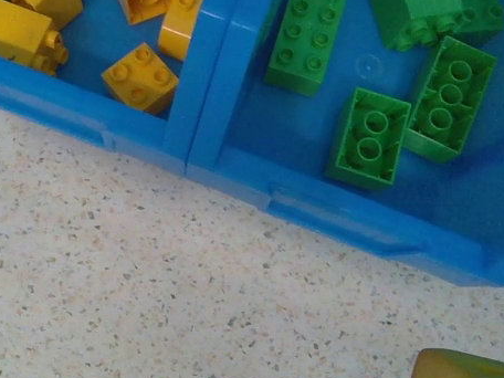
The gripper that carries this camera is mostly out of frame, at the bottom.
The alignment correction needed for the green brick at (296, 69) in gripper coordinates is 6 centimetres to the right and 4 centimetres up.
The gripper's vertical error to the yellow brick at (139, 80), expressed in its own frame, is 3 centimetres up.
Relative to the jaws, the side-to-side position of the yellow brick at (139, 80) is 3 centimetres to the left.
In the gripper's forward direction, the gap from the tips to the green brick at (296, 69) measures 18 centimetres.
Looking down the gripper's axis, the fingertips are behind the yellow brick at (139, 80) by 18 centimetres.
